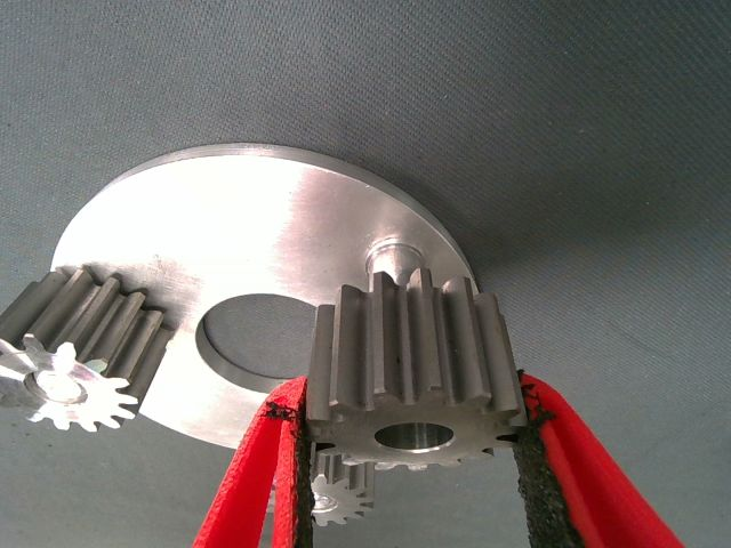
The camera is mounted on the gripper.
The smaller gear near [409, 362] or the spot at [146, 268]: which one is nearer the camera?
smaller gear near [409, 362]
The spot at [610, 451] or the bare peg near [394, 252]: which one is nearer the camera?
bare peg near [394, 252]
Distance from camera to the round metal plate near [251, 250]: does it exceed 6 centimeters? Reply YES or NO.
YES
